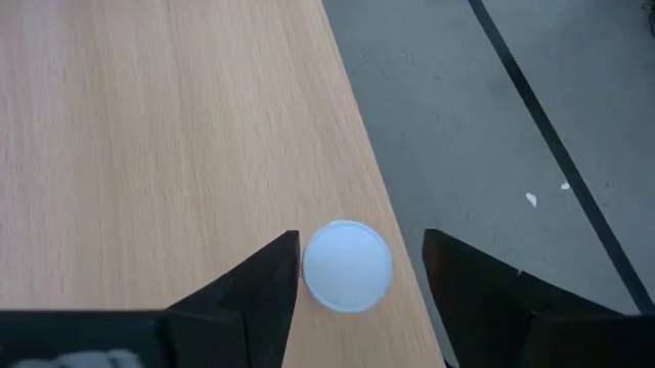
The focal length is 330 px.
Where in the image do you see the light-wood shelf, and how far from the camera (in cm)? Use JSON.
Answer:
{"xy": [154, 133], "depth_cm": 16.8}

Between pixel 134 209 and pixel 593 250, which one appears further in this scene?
pixel 593 250

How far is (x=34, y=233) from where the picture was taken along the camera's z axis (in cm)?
14.6

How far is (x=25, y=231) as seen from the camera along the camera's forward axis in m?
0.146

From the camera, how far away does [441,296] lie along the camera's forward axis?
0.299ft

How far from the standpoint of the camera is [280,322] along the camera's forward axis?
0.267 feet

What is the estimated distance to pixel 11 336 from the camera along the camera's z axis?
0.115 feet

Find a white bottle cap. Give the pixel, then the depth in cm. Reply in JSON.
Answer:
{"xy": [348, 265], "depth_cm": 10.3}

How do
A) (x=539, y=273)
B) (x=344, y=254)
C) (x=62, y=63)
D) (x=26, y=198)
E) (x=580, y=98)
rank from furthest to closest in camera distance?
(x=580, y=98)
(x=539, y=273)
(x=62, y=63)
(x=26, y=198)
(x=344, y=254)

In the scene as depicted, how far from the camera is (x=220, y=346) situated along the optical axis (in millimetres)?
49

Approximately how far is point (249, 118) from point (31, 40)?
0.124 m

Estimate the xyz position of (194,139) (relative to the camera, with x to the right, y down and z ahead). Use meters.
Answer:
(-0.069, -0.024, 0.169)

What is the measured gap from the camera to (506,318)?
64mm

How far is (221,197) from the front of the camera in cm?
16.2

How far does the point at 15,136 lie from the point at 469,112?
4.889ft

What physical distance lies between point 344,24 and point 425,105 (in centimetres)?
52.4

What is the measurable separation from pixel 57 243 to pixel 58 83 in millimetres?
85

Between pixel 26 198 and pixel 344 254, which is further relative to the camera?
pixel 26 198

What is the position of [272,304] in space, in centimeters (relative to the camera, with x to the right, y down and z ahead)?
(-1.3, 2.6, 7.4)
